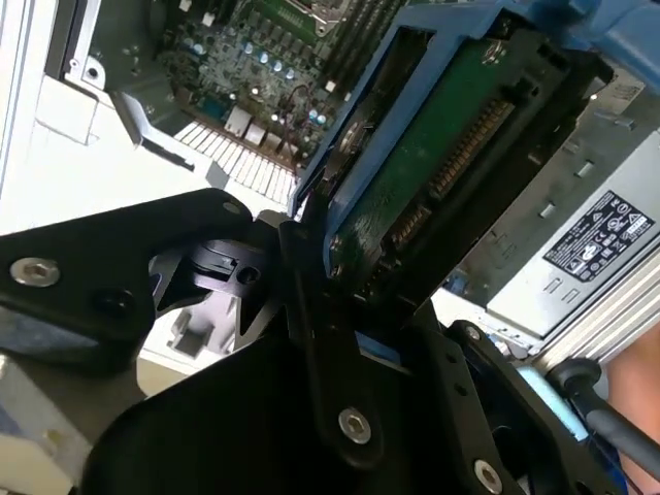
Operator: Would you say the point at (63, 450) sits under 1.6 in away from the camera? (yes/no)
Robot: no
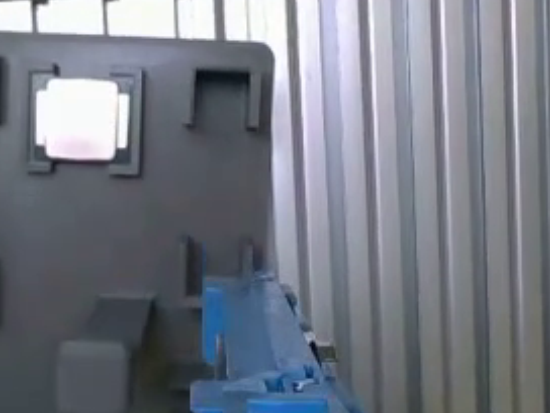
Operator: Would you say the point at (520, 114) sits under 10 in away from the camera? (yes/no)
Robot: no
